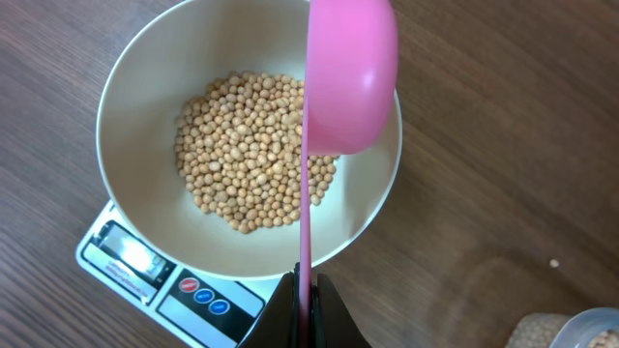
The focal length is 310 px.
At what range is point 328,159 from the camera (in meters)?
0.23

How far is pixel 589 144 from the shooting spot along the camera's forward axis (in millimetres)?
292

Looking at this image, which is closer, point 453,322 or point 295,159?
point 295,159

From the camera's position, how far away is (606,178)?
287 millimetres

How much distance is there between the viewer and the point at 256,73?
236 mm

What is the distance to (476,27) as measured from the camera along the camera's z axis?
0.30 m

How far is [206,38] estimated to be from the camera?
20.6cm

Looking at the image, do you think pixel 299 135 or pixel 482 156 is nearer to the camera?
pixel 299 135

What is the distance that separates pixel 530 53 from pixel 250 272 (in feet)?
1.08

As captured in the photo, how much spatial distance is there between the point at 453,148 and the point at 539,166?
0.08 m

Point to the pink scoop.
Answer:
[349, 78]

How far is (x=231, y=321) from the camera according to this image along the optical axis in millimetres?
235

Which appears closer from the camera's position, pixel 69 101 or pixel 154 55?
pixel 154 55

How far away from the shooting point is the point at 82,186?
26.2 centimetres

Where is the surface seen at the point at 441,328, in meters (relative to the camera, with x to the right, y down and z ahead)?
(0.113, 0.129, 0.260)

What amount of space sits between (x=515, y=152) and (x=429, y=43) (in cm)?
13.0

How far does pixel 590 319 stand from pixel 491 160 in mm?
136

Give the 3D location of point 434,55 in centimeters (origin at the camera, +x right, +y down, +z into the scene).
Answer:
(12.2, -11.2, 29.7)
